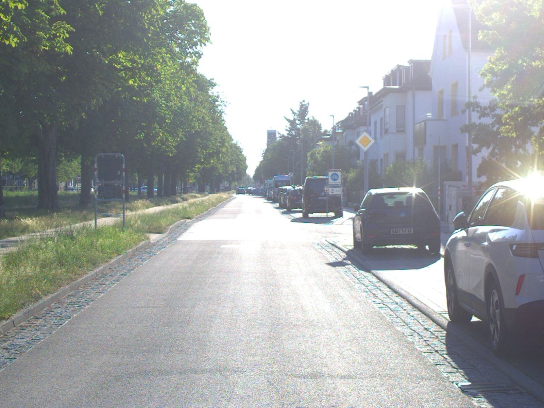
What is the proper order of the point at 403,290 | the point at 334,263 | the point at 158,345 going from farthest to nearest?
the point at 334,263 > the point at 403,290 > the point at 158,345

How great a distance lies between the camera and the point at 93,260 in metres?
20.7

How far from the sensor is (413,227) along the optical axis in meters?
25.4

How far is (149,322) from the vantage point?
44.1ft

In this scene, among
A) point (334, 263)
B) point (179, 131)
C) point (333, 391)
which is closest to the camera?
point (333, 391)

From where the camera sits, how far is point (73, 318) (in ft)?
45.7

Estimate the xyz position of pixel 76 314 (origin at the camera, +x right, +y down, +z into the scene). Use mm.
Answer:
(-2398, 1349, 14262)

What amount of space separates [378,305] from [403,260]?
8.39m

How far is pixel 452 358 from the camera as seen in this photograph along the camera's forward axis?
11013mm

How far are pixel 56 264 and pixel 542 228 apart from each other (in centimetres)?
981

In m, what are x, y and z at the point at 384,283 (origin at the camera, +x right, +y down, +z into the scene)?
(1.86, 1.30, 19.31)

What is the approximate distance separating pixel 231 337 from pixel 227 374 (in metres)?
2.31

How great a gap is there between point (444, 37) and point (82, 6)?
2871cm

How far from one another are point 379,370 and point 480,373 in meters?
0.88

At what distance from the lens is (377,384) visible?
9.36 metres

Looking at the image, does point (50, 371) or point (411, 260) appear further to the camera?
point (411, 260)

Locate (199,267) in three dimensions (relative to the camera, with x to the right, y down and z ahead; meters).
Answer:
(-1.34, 1.16, 21.52)

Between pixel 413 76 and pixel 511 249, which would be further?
pixel 413 76

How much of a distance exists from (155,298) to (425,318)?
389cm

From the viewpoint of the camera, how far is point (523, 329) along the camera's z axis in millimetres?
10124

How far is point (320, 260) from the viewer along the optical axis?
24014 millimetres

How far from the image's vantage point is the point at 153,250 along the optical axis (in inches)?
1074

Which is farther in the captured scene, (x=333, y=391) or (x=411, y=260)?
(x=411, y=260)
